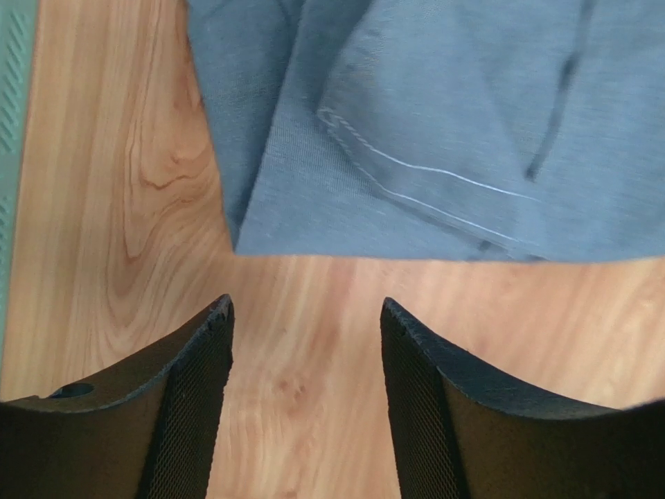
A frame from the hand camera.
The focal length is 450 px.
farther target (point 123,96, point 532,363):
Point 532,363.
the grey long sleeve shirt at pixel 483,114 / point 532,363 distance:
15.6 centimeters.
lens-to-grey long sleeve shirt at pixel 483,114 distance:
20.3 centimeters.
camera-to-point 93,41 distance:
20.0 centimeters.
